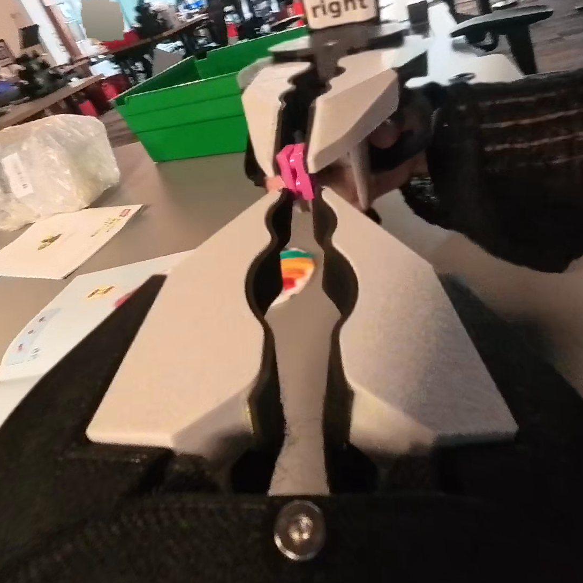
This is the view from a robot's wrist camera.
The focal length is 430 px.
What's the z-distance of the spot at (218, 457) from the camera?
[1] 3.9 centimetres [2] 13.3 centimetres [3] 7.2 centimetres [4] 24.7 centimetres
3
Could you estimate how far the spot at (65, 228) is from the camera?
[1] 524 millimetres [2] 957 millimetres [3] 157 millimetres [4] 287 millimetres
1
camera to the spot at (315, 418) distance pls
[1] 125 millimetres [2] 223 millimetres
2
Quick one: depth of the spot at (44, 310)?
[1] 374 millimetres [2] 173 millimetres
1
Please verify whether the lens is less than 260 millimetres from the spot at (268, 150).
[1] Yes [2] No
1
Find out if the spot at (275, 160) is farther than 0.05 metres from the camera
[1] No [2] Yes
2
